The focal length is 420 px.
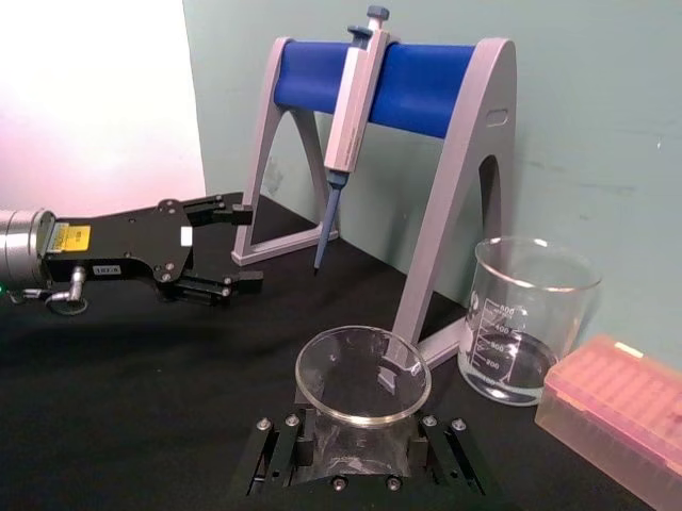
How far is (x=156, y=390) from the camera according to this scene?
34.9 cm

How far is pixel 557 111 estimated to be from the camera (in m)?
0.349

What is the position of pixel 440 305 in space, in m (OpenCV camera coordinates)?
(0.118, 0.057, 0.486)

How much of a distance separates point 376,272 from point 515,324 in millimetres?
251

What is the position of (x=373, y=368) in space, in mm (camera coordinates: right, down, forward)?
(14, 47, 173)

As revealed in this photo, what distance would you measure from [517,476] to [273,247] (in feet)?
1.293

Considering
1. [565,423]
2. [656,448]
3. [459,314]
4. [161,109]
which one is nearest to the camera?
[656,448]

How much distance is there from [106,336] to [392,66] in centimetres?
36.8

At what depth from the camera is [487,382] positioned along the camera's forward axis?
34.8 cm

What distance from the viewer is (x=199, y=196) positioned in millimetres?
1088

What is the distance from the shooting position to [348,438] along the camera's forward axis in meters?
0.145

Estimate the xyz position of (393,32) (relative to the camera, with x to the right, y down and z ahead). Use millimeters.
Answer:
(62, -249, 464)

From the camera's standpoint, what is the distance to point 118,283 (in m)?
0.500

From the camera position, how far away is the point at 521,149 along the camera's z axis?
383 millimetres

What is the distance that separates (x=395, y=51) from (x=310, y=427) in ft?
1.039

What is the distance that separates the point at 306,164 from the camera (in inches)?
26.57

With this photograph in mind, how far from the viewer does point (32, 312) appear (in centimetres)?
44.2

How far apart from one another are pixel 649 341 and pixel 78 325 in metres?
0.526

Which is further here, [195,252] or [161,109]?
[161,109]

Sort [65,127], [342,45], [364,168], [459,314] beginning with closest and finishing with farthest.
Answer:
[342,45] < [459,314] < [364,168] < [65,127]

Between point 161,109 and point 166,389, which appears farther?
point 161,109

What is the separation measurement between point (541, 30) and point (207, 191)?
892 mm

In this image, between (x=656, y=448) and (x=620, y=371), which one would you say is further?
(x=620, y=371)
